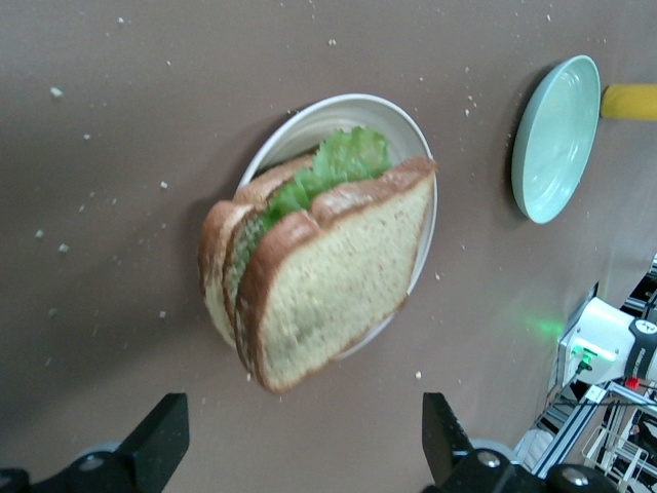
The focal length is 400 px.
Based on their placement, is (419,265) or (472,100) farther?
(472,100)

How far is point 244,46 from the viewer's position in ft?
0.74

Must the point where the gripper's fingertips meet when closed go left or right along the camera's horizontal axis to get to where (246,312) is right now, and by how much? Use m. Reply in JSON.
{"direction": "left", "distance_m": 0.029}

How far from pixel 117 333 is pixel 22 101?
0.414 feet

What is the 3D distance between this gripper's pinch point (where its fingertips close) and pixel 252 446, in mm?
200

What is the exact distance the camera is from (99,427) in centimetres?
23.7

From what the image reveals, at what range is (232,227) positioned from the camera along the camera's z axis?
7.97 inches

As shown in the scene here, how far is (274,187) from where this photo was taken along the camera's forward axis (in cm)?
22.1

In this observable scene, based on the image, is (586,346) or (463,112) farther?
(586,346)

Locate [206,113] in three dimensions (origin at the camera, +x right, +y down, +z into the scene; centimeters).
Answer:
(-7.0, -7.7, 22.3)

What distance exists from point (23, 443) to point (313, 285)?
0.18 meters

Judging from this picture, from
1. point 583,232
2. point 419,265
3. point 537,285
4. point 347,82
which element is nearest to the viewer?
point 347,82

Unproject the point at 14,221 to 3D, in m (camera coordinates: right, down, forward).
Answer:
(-0.146, -0.014, 0.181)

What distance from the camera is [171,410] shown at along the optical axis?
13.6cm

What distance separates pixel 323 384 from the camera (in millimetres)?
366

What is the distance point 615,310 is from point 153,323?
974mm

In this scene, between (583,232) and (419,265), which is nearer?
(419,265)

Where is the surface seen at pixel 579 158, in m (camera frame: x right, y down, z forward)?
(0.347, -0.129, 0.553)

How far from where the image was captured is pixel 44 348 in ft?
0.67

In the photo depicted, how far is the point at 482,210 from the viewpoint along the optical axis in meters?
0.46

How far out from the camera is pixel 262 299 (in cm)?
17.9

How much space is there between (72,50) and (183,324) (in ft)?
0.52

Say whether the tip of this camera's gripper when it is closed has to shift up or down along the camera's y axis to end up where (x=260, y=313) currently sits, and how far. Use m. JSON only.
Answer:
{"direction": "up", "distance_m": 0.034}

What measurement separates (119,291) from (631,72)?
805mm

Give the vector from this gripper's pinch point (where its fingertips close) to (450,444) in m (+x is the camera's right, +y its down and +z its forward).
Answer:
(0.044, -0.007, -0.051)

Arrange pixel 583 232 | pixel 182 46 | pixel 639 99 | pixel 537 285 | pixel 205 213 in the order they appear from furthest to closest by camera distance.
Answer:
pixel 583 232 > pixel 537 285 > pixel 639 99 > pixel 205 213 > pixel 182 46

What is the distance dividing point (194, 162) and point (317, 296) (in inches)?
4.15
